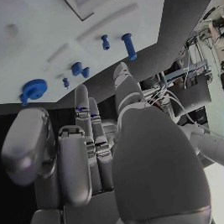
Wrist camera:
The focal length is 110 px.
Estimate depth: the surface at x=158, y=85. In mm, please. 1600mm.
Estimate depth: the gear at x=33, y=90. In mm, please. 231mm.
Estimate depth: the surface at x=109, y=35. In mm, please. 201mm.
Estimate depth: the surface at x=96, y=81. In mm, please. 427mm.
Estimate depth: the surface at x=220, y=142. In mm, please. 318mm.
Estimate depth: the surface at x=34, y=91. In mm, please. 232mm.
